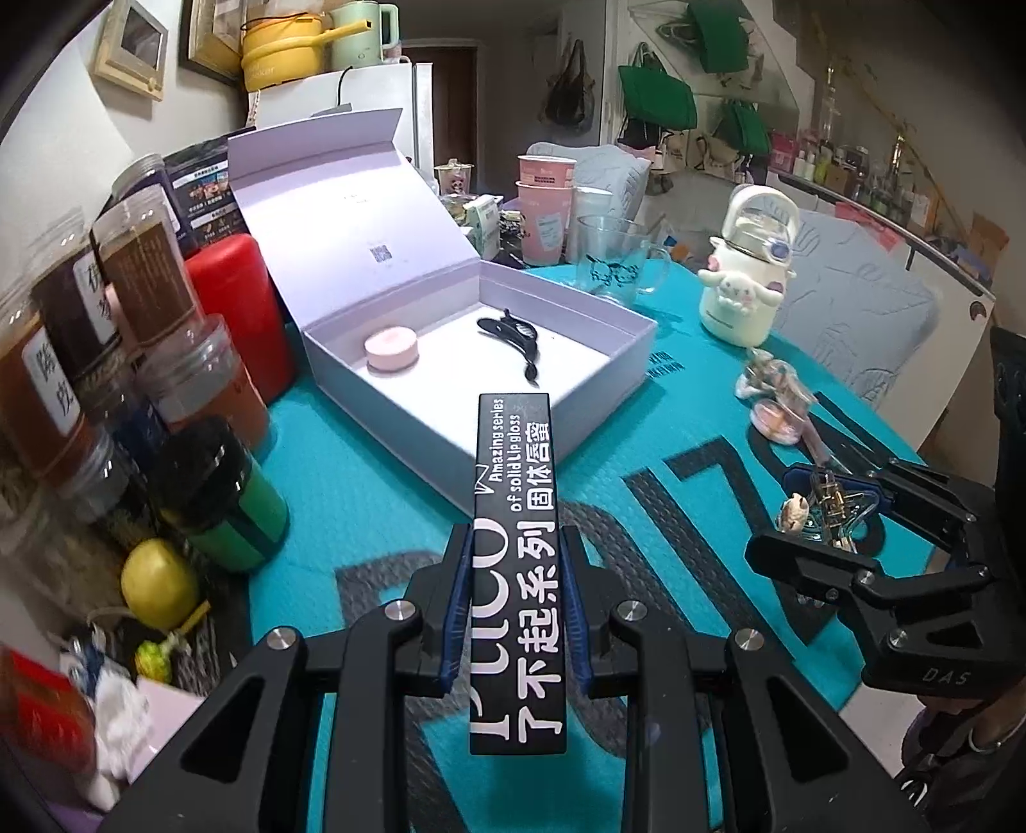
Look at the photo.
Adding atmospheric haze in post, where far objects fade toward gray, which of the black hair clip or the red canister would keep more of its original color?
the red canister
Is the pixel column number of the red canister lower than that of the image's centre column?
yes
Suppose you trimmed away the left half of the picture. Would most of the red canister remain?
no
